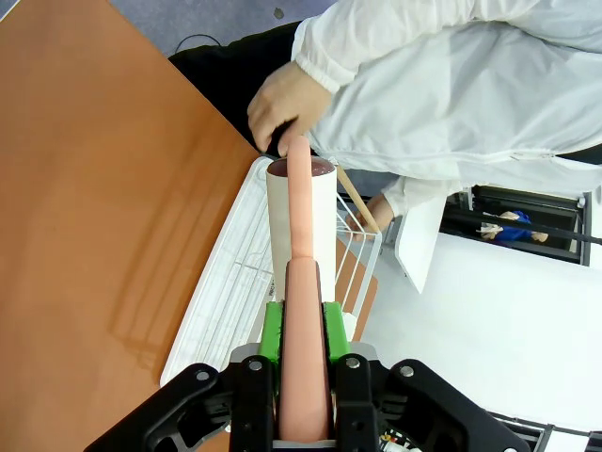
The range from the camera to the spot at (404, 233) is 1214 mm.
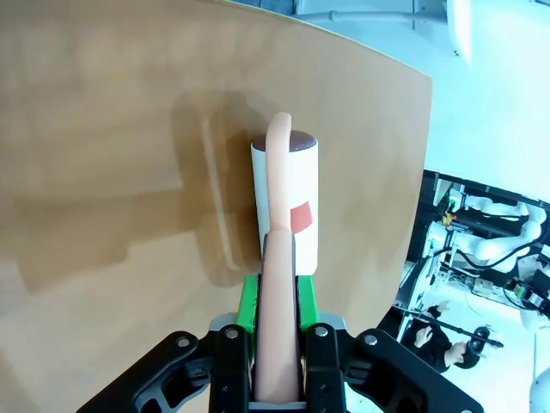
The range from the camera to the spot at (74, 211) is 119 mm.
